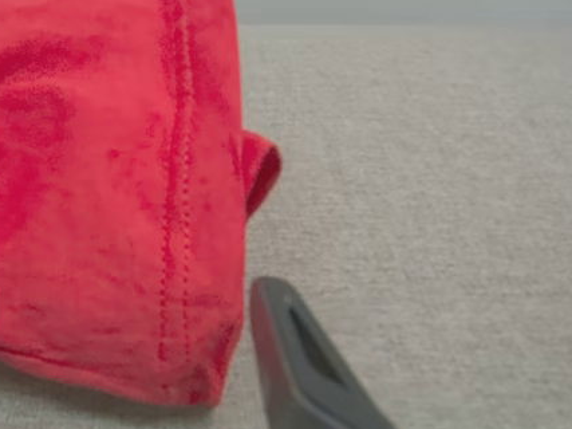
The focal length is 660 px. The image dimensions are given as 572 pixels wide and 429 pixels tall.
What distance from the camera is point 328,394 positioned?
0.085 meters

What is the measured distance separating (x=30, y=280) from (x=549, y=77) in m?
0.289

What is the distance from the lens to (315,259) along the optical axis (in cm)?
20.8

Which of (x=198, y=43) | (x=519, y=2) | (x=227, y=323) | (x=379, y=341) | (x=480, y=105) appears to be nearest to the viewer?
(x=227, y=323)

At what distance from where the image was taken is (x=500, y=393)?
181 mm

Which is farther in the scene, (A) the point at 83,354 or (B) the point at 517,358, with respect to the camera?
(B) the point at 517,358

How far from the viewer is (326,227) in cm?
22.2

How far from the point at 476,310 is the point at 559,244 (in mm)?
50

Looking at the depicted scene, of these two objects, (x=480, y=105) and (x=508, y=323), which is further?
(x=480, y=105)

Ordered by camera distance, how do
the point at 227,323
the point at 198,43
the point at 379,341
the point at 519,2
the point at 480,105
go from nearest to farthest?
the point at 227,323 → the point at 198,43 → the point at 379,341 → the point at 480,105 → the point at 519,2

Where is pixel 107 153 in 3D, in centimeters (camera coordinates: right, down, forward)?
(-3.8, -1.4, 14.0)

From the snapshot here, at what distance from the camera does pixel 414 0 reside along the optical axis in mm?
689

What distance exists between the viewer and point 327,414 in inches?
3.23

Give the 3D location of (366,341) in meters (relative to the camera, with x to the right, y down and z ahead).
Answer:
(0.021, 0.034, 0.186)

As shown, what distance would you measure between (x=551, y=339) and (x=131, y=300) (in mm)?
125

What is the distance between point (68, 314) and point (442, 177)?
163 mm

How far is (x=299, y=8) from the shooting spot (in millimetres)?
668

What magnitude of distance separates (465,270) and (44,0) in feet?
0.477

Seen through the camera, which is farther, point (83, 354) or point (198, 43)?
point (198, 43)

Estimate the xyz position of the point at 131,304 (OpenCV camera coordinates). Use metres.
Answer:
(-0.031, 0.018, 0.131)

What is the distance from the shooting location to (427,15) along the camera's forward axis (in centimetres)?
70.0

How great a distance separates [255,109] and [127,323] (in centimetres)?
16.4

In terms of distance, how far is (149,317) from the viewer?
131mm
